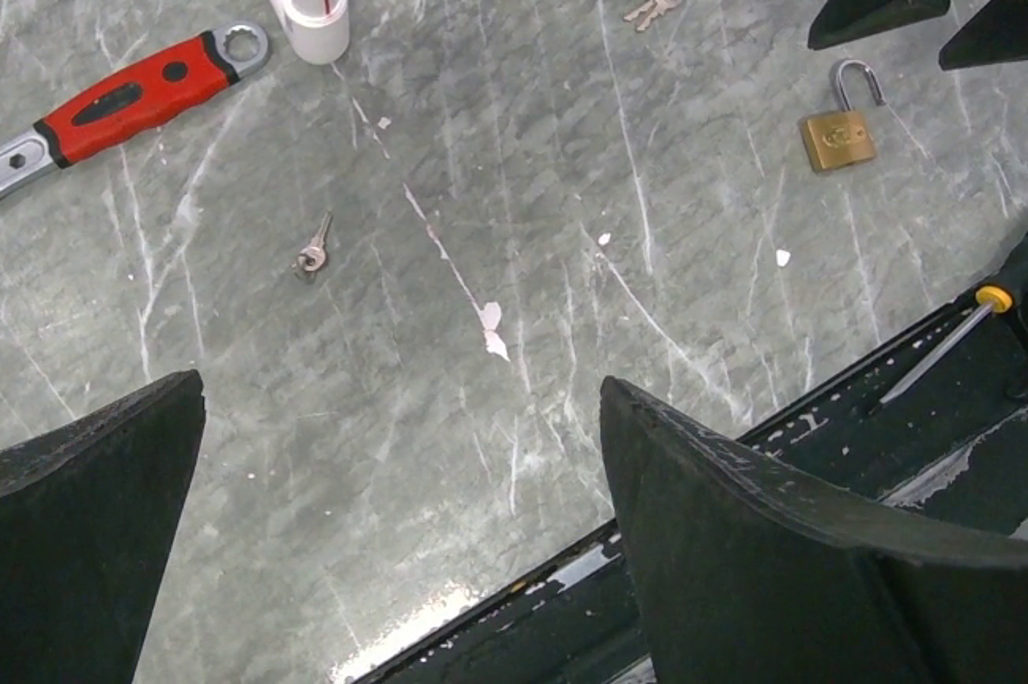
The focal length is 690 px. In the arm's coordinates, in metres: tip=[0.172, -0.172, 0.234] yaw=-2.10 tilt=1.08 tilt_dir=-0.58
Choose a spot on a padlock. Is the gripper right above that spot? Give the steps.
Padlock: pixel (837, 138)
Spot straight below the gripper: (377, 419)
Offset right in the picture ≈ 0.264 m
Offset up in the picture ≈ 0.166 m
Picture right, in the arm's axes = (cos(yaw), sin(yaw)) = (cos(-2.10), sin(-2.10)) = (-0.505, -0.863)
Picture up, in the arm's axes = (-sin(yaw), cos(yaw)) = (0.863, -0.505)
Move = offset right × picture right + offset up × picture up = 0.264 × (-0.505, -0.863) + 0.166 × (0.863, -0.505) = (0.010, -0.312) m
Goal = tip + move = (0.172, -0.172) + (0.010, -0.312) = (0.182, -0.484) m
Distance to move = √(0.010² + (-0.312)²) = 0.312 m
Lined up (within 0.02 m)? 0.312 ≥ 0.02, so no
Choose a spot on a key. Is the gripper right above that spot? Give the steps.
Key: pixel (309, 263)
Spot straight below the gripper: (377, 419)
Offset right in the picture ≈ -0.040 m
Offset up in the picture ≈ 0.084 m
Picture right, in the arm's axes = (cos(yaw), sin(yaw)) = (cos(-2.10), sin(-2.10)) = (-0.505, -0.863)
Picture up, in the arm's axes = (-sin(yaw), cos(yaw)) = (0.863, -0.505)
Move = offset right × picture right + offset up × picture up = -0.040 × (-0.505, -0.863) + 0.084 × (0.863, -0.505) = (0.093, -0.008) m
Goal = tip + move = (0.172, -0.172) + (0.093, -0.008) = (0.265, -0.180) m
Distance to move = √(0.093² + (-0.008)²) = 0.093 m
Lined up (within 0.02 m)? 0.093 ≥ 0.02, so no
